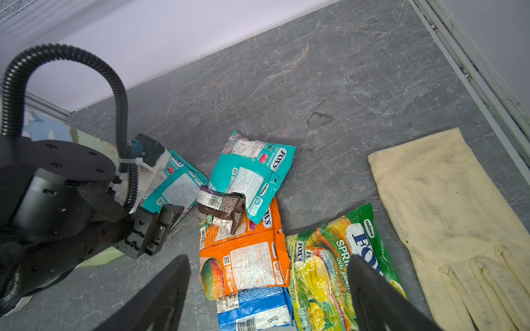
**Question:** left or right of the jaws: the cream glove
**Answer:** Right.

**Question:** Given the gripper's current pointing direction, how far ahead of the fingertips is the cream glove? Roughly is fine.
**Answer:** About 122 mm.

